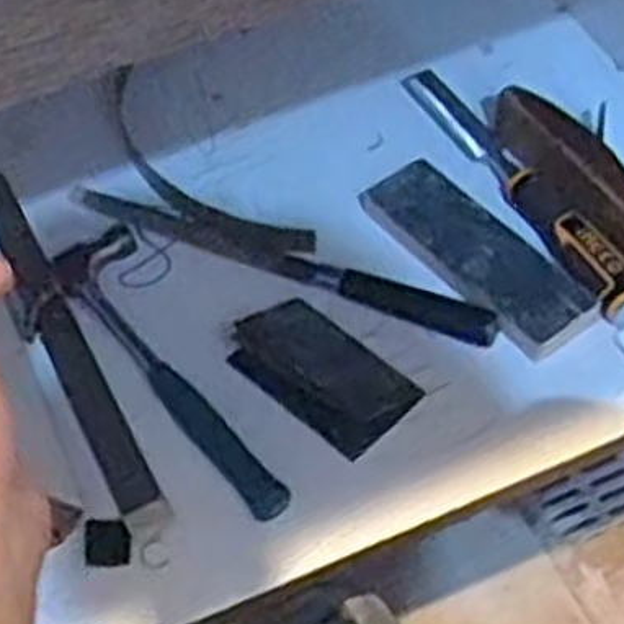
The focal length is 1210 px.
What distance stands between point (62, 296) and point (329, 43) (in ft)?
1.034

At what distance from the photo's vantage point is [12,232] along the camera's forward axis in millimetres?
895

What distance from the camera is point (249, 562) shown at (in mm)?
734

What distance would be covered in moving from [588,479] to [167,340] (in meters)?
0.359

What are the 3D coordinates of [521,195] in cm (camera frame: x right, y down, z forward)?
(15.4, -8.6, 89.1)

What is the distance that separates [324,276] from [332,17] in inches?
10.16

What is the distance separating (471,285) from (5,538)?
0.559 meters

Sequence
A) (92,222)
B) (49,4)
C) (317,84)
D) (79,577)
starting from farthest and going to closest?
(317,84) → (92,222) → (79,577) → (49,4)

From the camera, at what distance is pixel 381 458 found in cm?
79.0

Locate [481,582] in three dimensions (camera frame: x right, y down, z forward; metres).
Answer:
(0.124, 0.199, 0.906)

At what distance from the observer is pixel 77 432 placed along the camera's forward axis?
78.5 cm

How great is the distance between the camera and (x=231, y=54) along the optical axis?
3.232 ft

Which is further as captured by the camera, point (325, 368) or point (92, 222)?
point (92, 222)

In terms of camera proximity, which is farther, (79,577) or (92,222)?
(92,222)

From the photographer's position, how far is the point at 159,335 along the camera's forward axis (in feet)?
2.710

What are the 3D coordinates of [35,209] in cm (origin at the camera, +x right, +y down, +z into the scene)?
(-21.2, -7.8, 92.5)

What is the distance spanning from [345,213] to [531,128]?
0.487 ft

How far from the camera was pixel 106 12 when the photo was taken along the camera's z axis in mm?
368

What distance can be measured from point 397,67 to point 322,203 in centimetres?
16.9

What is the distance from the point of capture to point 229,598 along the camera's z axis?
0.725 meters

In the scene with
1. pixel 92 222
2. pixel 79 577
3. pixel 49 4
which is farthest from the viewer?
pixel 92 222

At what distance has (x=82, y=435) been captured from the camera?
0.784 m

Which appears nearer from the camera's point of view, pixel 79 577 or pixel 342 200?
pixel 79 577
